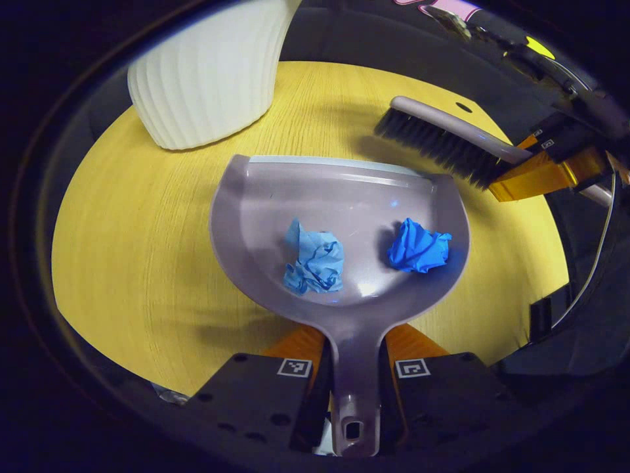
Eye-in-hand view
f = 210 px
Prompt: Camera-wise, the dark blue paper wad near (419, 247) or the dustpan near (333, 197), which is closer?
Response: the dark blue paper wad

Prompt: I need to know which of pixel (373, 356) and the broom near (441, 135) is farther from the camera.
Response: the broom near (441, 135)

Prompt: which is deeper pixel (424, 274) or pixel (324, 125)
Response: pixel (324, 125)

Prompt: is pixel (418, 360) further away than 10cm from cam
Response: no

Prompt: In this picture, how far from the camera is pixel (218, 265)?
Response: ~14.9cm

